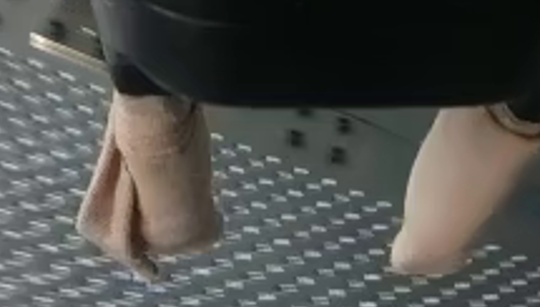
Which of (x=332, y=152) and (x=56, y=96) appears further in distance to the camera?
(x=332, y=152)

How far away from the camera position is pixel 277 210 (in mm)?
464

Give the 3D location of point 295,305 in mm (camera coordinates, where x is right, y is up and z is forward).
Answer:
(14, -86, 426)

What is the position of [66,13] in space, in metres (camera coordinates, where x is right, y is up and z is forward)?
(-0.133, 0.091, 0.502)

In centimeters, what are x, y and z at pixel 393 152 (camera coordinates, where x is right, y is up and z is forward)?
(8.6, 0.1, 53.2)

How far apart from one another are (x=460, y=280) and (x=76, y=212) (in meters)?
0.239

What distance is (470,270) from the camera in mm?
486

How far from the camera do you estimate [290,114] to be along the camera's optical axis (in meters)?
0.519

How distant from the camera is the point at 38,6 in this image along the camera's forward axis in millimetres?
506

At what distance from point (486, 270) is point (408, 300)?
2.68 inches

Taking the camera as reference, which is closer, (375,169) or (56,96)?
(56,96)

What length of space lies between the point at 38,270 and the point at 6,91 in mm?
122

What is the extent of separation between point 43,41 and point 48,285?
0.568 ft

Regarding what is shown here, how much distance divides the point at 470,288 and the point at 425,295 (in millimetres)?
35

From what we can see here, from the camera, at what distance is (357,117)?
539mm

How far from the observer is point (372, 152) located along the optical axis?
1.722ft

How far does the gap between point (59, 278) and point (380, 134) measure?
0.821 ft

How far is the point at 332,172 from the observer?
50.0 centimetres

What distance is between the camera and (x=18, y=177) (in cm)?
41.9

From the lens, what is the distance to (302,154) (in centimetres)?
50.1
